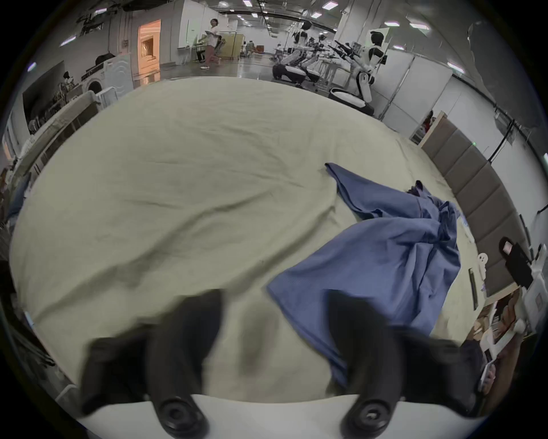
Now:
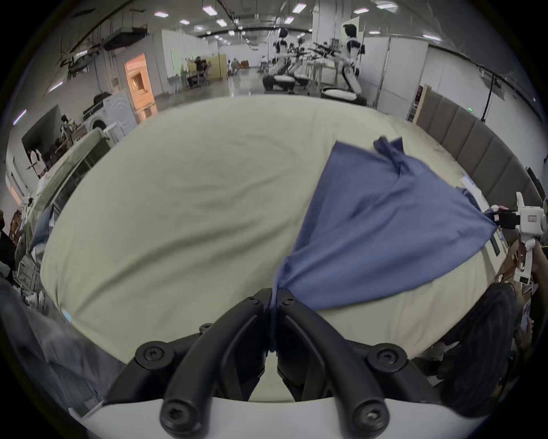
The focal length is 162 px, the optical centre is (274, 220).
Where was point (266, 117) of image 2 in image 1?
[261, 107]
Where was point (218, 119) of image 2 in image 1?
[204, 101]
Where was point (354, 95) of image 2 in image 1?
[362, 103]
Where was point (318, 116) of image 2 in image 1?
[323, 118]
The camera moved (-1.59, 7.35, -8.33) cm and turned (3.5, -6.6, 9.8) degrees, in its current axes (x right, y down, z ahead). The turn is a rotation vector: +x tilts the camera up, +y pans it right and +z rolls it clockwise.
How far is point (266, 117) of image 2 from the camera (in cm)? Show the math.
Match in image 1: (261, 107)
Lens distortion: too large to triangulate
Estimated depth ≈ 49.8 cm
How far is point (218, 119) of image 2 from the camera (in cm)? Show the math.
Match in image 1: (204, 101)
Lens distortion: too large to triangulate
Estimated depth ≈ 49.8 cm
